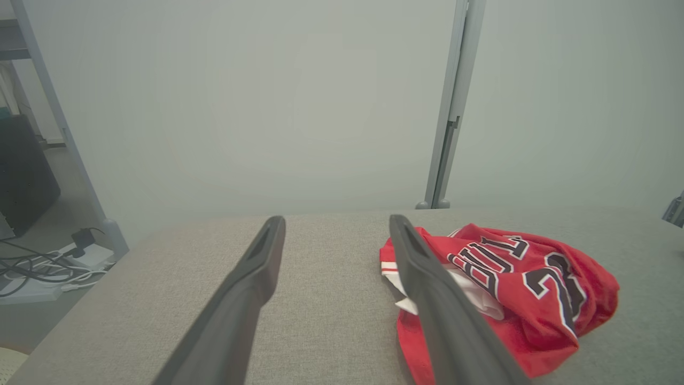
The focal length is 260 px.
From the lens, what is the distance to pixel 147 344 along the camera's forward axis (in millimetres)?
270

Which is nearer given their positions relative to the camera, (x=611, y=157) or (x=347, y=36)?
(x=347, y=36)

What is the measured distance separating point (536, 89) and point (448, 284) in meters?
0.892

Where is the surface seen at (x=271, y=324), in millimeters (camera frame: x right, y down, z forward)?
(-77, 132, 286)

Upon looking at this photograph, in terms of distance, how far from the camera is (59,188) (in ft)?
5.235

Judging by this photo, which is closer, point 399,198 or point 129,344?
point 129,344

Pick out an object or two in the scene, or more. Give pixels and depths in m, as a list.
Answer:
- garment (513, 283): 0.237 m

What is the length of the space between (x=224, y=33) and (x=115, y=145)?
409mm

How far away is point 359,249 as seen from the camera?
0.404 metres

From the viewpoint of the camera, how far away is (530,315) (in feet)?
0.715

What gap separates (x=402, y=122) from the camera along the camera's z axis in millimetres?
723

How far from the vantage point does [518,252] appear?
0.262 m

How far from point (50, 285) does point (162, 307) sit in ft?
3.131

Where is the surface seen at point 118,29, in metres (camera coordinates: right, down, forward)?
(-0.496, -0.390, 0.552)

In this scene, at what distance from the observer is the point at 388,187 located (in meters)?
0.811

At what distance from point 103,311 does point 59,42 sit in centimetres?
64.5

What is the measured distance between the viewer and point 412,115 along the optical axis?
718 millimetres

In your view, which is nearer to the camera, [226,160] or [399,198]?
[226,160]
